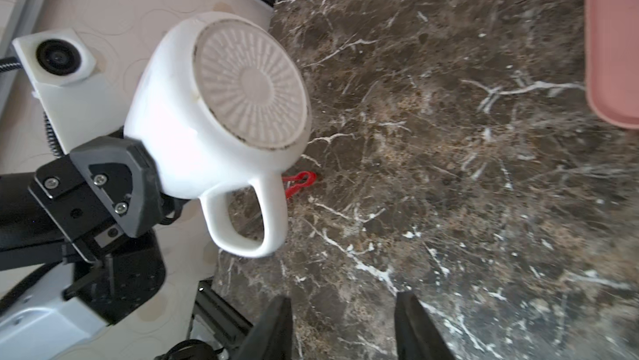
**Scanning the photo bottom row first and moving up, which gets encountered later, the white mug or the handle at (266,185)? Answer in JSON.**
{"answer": "the white mug"}

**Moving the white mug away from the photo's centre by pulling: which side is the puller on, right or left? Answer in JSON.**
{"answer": "left"}

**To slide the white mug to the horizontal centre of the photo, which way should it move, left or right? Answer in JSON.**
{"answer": "right"}

